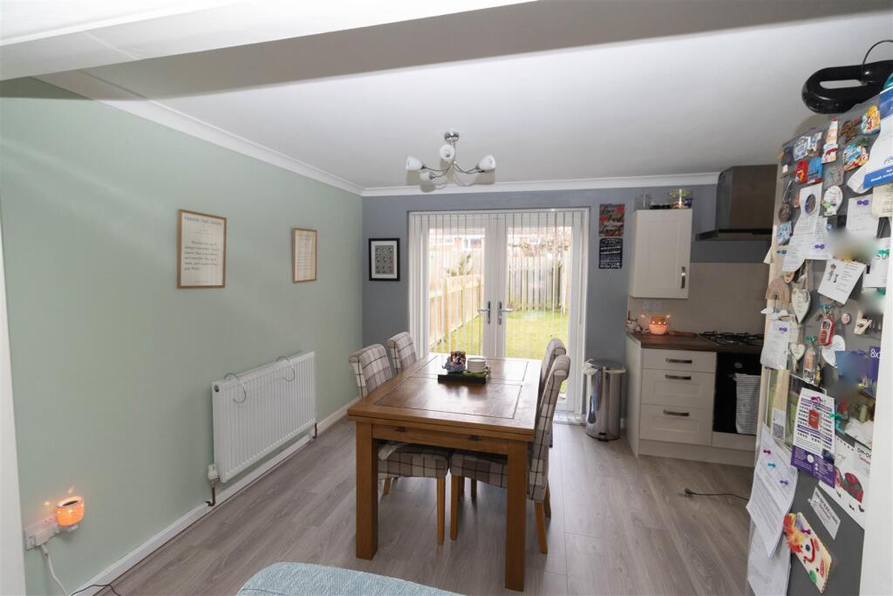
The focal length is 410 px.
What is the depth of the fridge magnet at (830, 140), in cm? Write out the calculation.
Edge pixels: (834, 117), (828, 163)
Physical span ≈ 12.2 cm
Apparent span = √((834 - 828)² + (163 - 117)²) = 46 px
Distance from the camera = focal length × physical span / apparent span = 410 × 12.2 / 46 = 108.7 cm
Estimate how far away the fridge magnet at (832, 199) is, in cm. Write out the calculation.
Edge pixels: (832, 185), (832, 215)
Physical span ≈ 8.0 cm
Apparent span = 215 - 185 = 30 px
Distance from the camera = focal length × physical span / apparent span = 410 × 8.0 / 30 = 109.3 cm
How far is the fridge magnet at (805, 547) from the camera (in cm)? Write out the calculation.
Edge pixels: (786, 516), (828, 580)
Physical span ≈ 21.1 cm
Apparent span = √((828 - 786)² + (580 - 516)²) = 77 px
Distance from the camera = focal length × physical span / apparent span = 410 × 21.1 / 77 = 112.4 cm
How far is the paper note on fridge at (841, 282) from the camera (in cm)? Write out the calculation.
Edge pixels: (857, 262), (837, 303)
Physical span ≈ 11.6 cm
Apparent span = √((857 - 837)² + (303 - 262)²) = 46 px
Distance from the camera = focal length × physical span / apparent span = 410 × 11.6 / 46 = 103.4 cm
